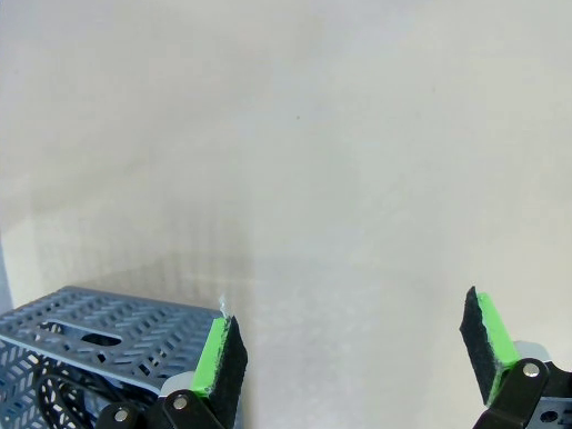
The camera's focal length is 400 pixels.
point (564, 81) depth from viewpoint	23.7 centimeters.
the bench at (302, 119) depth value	28.6 centimeters.
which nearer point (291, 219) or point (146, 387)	Point (146, 387).
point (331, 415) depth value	33.0 centimeters.
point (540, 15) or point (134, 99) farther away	Point (134, 99).
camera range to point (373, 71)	26.9 centimeters.
